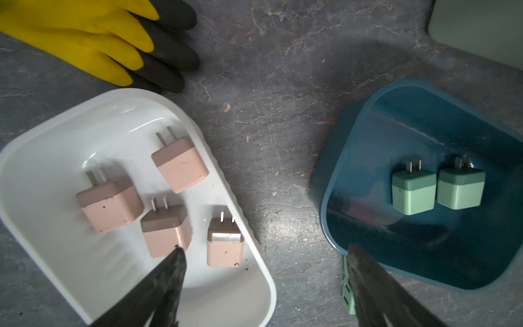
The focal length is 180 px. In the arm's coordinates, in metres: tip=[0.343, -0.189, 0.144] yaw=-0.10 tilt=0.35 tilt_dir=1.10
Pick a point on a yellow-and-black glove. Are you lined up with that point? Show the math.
Yellow-and-black glove: at (91, 32)
Going straight down, the gripper lands at: (249, 187)
Error right in the image: about -0.144 m
Error up in the image: about 0.148 m
Image right, in the arm's axes = (cos(yaw), sin(yaw)) = (cos(-0.10), sin(-0.10)) = (0.995, -0.100)
Image up, in the arm's axes = (-sin(yaw), cos(yaw)) = (0.100, 0.995)
Move = error right * image right + error up * image up = -0.144 * (0.995, -0.100) + 0.148 * (0.100, 0.995) = (-0.128, 0.162) m
Goal = tip + move = (0.343, -0.189) + (-0.128, 0.162) = (0.215, -0.027) m
Distance to move = sqrt((-0.128)^2 + 0.162^2) = 0.206 m
Lined up (within 0.02 m)? 0.206 >= 0.02, so no
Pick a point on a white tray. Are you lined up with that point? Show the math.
White tray: at (93, 266)
Going straight down, the gripper lands at: (249, 187)
Error right in the image: about -0.158 m
Error up in the image: about -0.059 m
Image right, in the arm's axes = (cos(yaw), sin(yaw)) = (cos(-0.10), sin(-0.10)) = (0.995, -0.100)
Image up, in the arm's axes = (-sin(yaw), cos(yaw)) = (0.100, 0.995)
Move = error right * image right + error up * image up = -0.158 * (0.995, -0.100) + (-0.059) * (0.100, 0.995) = (-0.163, -0.043) m
Goal = tip + move = (0.343, -0.189) + (-0.163, -0.043) = (0.180, -0.232) m
Distance to move = sqrt((-0.163)^2 + (-0.043)^2) = 0.169 m
Lined up (within 0.02 m)? 0.169 >= 0.02, so no
